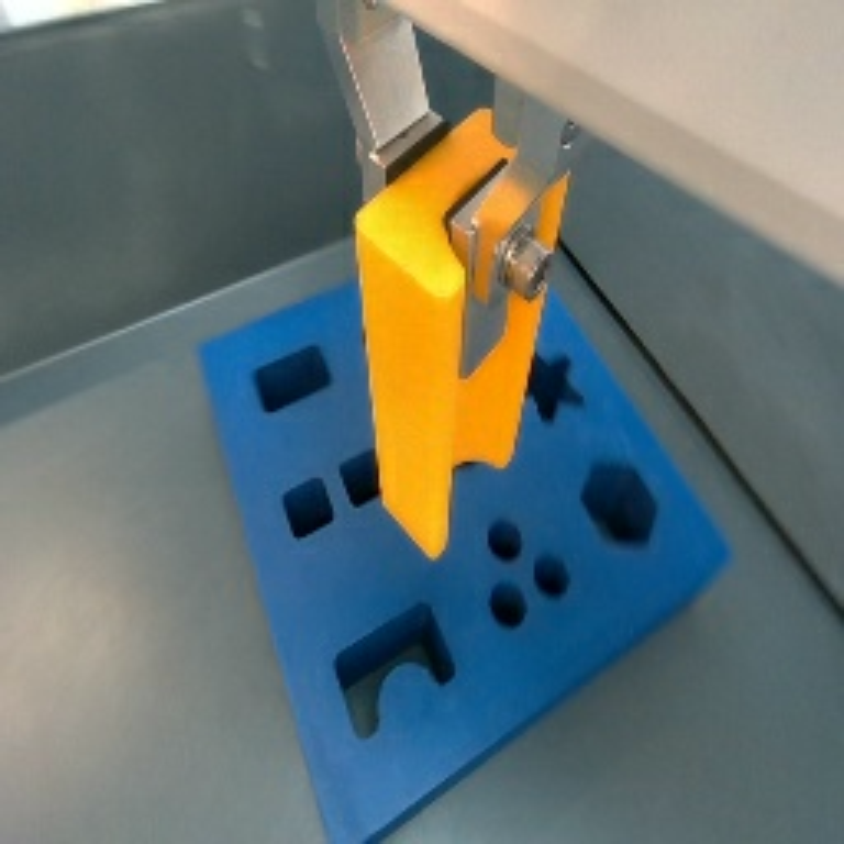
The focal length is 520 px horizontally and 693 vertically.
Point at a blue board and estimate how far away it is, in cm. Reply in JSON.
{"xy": [403, 674], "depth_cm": 23.7}
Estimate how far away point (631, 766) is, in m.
0.269
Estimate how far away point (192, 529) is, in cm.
31.8
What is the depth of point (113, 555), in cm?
30.7
